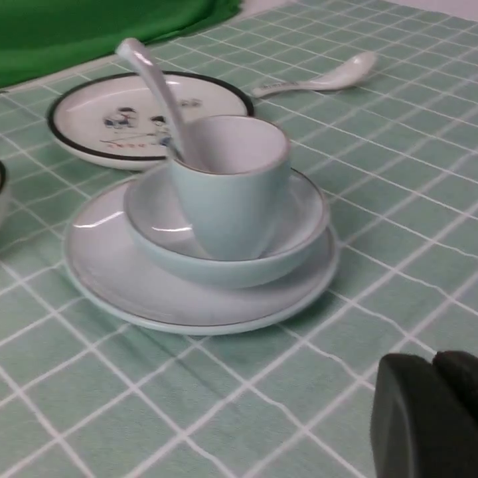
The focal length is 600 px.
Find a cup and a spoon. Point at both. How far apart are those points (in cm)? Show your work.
Cup: at (230, 190), depth ≈ 33.2 cm
Spoon: at (342, 78), depth ≈ 62.8 cm
Offset in the image plane ≈ 19.9 cm
Depth offset = 62.8 − 33.2 = 29.6 cm
Straight-line distance = √(offset in the image plane² + depth offset²) = √(19.9² + 29.6²) = 35.7 cm
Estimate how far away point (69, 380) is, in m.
0.329
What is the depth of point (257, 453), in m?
0.292
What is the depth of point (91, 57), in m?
0.713
